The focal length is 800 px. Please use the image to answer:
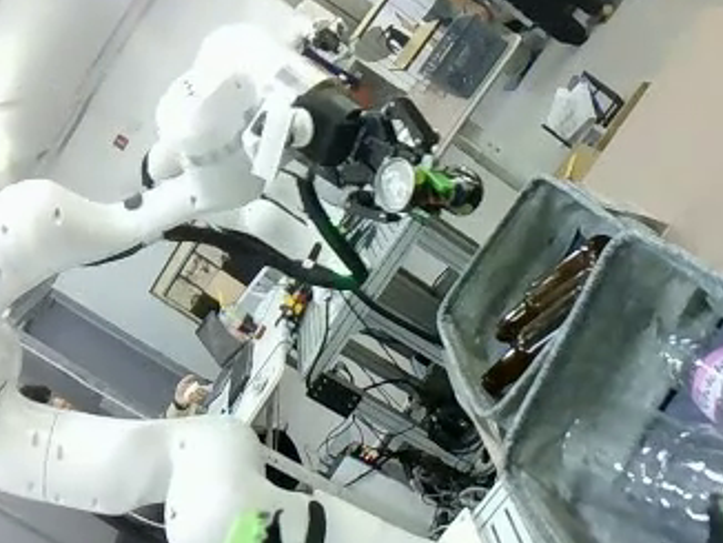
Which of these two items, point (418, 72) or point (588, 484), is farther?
point (418, 72)

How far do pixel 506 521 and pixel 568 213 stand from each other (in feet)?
1.34

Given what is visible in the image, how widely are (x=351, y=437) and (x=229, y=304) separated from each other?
110.4cm

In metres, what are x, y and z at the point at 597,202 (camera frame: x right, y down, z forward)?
(0.236, -0.070, 0.778)

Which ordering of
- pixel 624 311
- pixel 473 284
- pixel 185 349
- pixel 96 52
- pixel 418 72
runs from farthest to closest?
pixel 185 349
pixel 96 52
pixel 418 72
pixel 473 284
pixel 624 311

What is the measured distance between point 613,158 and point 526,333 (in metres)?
0.28

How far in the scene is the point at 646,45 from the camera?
3.43m

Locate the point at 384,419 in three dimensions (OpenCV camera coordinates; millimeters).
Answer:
(70, 481, 2567)

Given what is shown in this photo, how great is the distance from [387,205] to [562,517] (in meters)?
0.35

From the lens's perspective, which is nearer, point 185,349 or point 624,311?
point 624,311

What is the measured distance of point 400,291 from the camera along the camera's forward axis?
244.9cm

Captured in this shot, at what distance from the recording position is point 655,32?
3435 millimetres

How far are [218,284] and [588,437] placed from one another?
113.74 inches

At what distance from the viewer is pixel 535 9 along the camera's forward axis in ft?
13.90

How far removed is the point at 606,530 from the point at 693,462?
0.432 ft

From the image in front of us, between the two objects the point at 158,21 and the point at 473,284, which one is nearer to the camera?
the point at 473,284

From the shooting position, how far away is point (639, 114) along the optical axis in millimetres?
955

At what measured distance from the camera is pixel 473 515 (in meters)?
1.07

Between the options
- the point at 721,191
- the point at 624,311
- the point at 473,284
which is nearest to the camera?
the point at 624,311

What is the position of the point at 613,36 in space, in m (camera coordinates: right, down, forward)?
(1.281, -1.236, 3.891)

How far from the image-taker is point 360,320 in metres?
2.34

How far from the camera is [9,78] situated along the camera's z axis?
12.943 ft

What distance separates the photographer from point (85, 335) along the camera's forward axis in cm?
578.8
